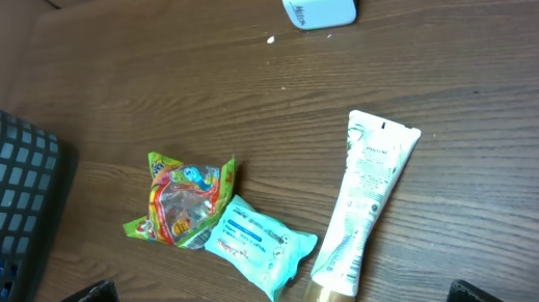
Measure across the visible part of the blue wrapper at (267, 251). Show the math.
True size ≈ 10.9 cm
Edges: (220, 219), (296, 271)
Apparent size = √((296 − 220)² + (271 − 219)²) = 92 px
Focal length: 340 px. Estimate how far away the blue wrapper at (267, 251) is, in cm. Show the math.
Distance = focal length × true size ÷ apparent size = 340 × 10.9 ÷ 92 = 40.3 cm
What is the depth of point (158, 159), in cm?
47.2
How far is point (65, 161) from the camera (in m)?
0.608
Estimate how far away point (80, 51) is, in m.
0.731
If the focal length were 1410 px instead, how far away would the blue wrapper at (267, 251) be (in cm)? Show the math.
Distance = focal length × true size ÷ apparent size = 1410 × 10.9 ÷ 92 = 167.1 cm
